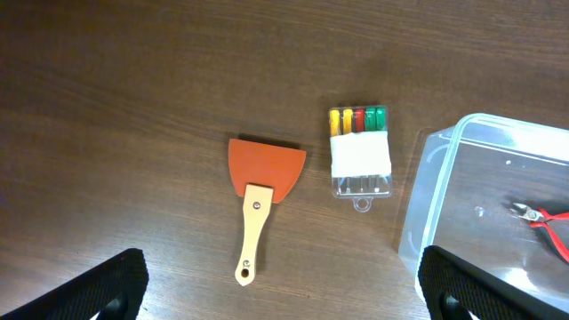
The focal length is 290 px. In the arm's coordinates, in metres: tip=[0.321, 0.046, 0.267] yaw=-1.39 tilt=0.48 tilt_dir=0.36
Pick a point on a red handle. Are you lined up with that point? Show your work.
Red handle: pixel (536, 225)
Going straight down, the gripper lands at: (303, 190)
Error right in the image ≈ 0.285 m
Error up in the image ≈ -0.038 m
Image right, in the arm's axes = (cos(yaw), sin(yaw)) = (cos(-1.39), sin(-1.39)) = (0.180, -0.984)
Image up, in the arm's axes = (-sin(yaw), cos(yaw)) = (0.984, 0.180)
Move = error right · image right + error up · image up = 0.285 · (0.180, -0.984) + (-0.038) · (0.984, 0.180) = (0.014, -0.287) m
Target = tip + move = (0.321, 0.046) + (0.014, -0.287) = (0.335, -0.241) m
Distance to move = √(0.014² + (-0.287)²) = 0.287 m
Lined up (within 0.02 m)? 0.287 ≥ 0.02, so no
